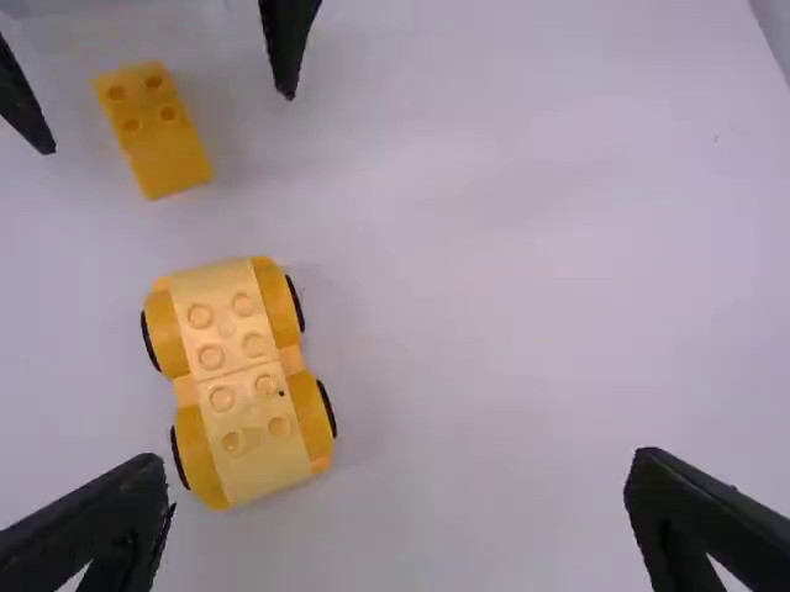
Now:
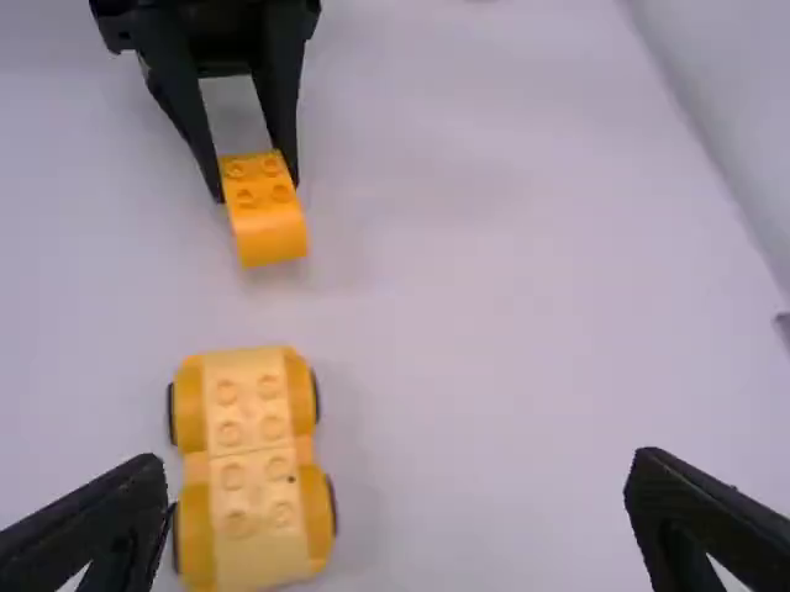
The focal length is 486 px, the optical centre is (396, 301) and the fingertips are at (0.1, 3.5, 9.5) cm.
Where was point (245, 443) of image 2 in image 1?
[228, 364]
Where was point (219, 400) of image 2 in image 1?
[194, 324]
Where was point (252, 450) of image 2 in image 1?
[237, 370]
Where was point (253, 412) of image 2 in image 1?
[232, 332]
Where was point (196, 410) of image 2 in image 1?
[173, 335]
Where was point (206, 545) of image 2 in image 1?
[208, 464]
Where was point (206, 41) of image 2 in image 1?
out of view
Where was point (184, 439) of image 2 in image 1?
[167, 365]
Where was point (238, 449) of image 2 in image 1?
[223, 371]
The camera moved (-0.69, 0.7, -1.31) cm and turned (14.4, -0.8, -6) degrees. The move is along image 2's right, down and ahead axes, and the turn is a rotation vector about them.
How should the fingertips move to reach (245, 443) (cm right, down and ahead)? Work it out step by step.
Match in image 1: (228, 364)
Lens distortion: small
Corrected for the turn = (228, 364) rotated by (-14.4, 0.8, 6) degrees = (213, 475)
Disparity in x = 213 − 245 = -32 px
Pixels from centre = 213 − 396 = -183 px
Depth = (focal length × move right − pixels from centre × move ahead) / disparity = (486 × (-0.69) − (-183) × (-1.31)) / (-32) = (-335.34 − 239.73) / (-32) = -575.07 / (-32) = 18.0 cm
Right of the camera = (x − centre x) × depth / focal length = (245 − 396) × 18.0 / 486 = -5.6 cm
Down from the camera = (y − centre y) × depth / focal length = (443 − 301) × 18.0 / 486 = 5.3 cm
From the fingertips = (right, down, depth) − fingertips = (-5.6, 5.3, 18.0) − (0.1, 3.5, 9.5) = (-5.7, 1.8, 8.5) cm
Between the fingers? no
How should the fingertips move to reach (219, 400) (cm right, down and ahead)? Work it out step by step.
Match in image 1: (194, 324)
Lens distortion: small
Corrected for the turn = (194, 324) rotated by (-14.4, 0.8, 6) degrees = (186, 428)
Disparity in x = 186 − 219 = -33 px
Pixels from centre = 186 − 396 = -210 px
Depth = (focal length × move right − pixels from centre × move ahead) / disparity = (486 × (-0.69) − (-210) × (-1.31)) / (-33) = (-335.34 − 275.1) / (-33) = -610.44 / (-33) = 18.5 cm
Right of the camera = (x − centre x) × depth / focal length = (219 − 396) × 18.5 / 486 = -6.7 cm
Down from the camera = (y − centre y) × depth / focal length = (400 − 301) × 18.5 / 486 = 3.8 cm
From the fingertips = (right, down, depth) − fingertips = (-6.7, 3.8, 18.5) − (0.1, 3.5, 9.5) = (-6.8, 0.3, 9.0) cm
Between the fingers? no
